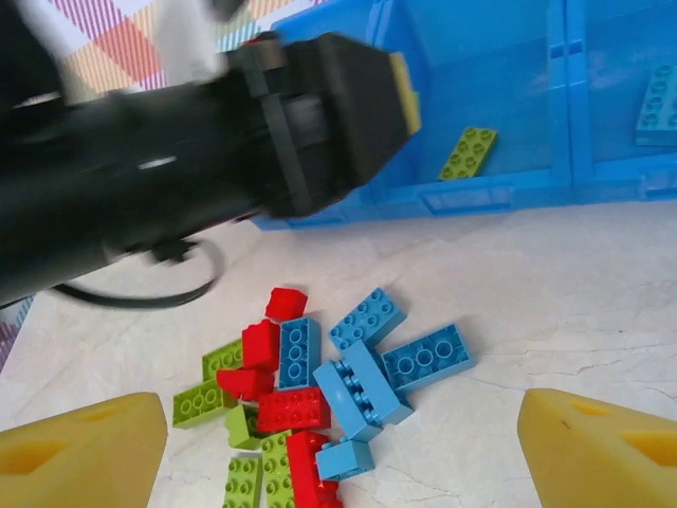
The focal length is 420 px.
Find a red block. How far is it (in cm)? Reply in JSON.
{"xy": [297, 410], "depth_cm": 35.1}
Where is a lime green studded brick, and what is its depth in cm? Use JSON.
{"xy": [463, 163], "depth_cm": 39.1}
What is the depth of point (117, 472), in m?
0.07
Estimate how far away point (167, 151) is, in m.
0.14
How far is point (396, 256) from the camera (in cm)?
39.6
